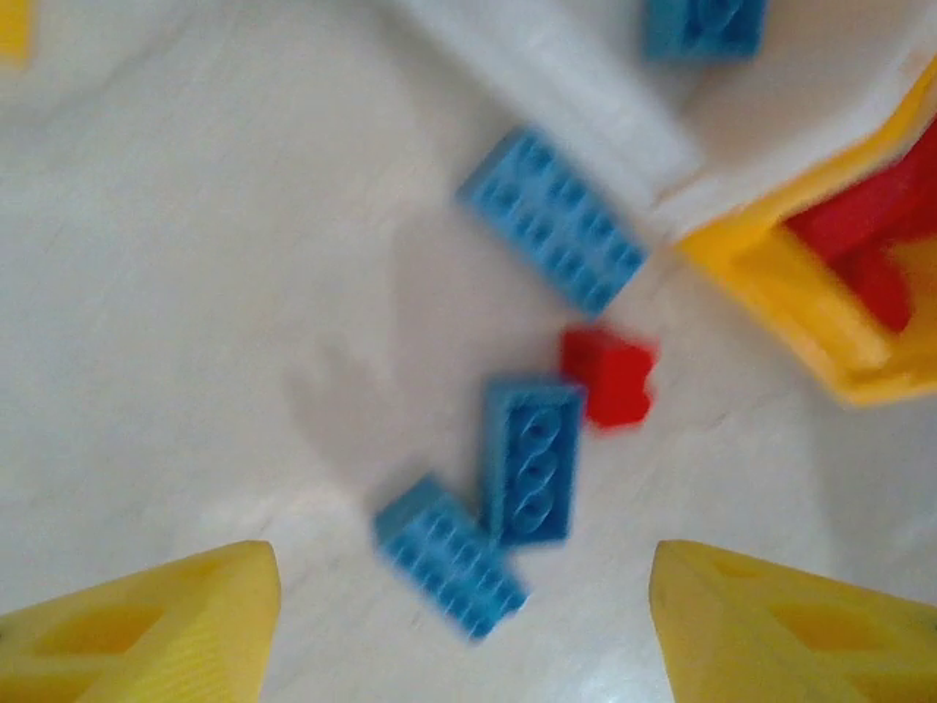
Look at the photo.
- sideways offset the blue lego seen at (532, 413) vs gripper
Answer in inches.
= right by 1.0
- Looking down the gripper's axis, how far ahead of the tips is the blue lego seen at (532, 413)? Answer in inches. Just the number.
= 4.2
- Distance from the jaw tips to the small red plastic brick seen at (609, 365) along the approach axis? Answer in inches. Just the number.
= 4.2
- tcp to the blue brick seen at (524, 191) along the approach axis, how far
Answer in inches. Just the number.
= 4.7
- lateral delta fingertips to the small red plastic brick seen at (609, 365)
Answer in inches.
= right by 2.0
- In this picture, the blue brick seen at (524, 191) is left of the gripper or right?
= right
